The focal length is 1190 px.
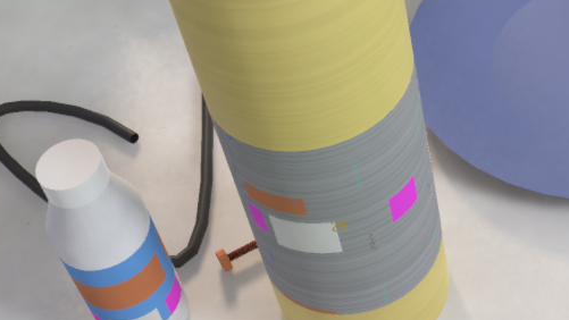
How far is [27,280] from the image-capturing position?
2.149 feet

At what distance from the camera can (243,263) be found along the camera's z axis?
0.633 meters

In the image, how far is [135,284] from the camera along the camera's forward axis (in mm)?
571

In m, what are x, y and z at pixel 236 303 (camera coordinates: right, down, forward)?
(-0.025, 0.074, 0.617)

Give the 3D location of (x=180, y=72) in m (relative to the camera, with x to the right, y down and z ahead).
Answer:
(-0.064, -0.054, 0.741)

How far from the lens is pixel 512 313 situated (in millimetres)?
579

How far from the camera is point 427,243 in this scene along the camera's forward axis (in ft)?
1.785

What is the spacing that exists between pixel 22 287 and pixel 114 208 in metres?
0.135

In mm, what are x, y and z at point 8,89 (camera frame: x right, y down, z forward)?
(-174, -45, 763)

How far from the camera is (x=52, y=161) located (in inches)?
21.22

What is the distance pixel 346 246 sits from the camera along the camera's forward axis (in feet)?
1.679

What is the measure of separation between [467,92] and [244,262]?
15.8 centimetres

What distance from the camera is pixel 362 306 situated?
0.546 meters

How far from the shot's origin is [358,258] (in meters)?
0.518
